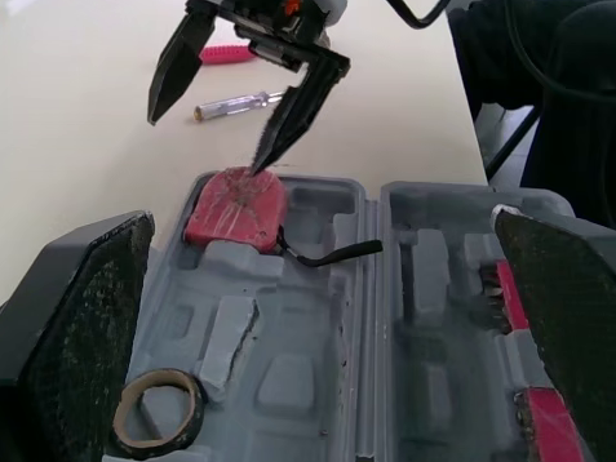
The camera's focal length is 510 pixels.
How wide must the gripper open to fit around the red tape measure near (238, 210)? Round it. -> 6 cm
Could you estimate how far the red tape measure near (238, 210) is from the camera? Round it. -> 33 cm
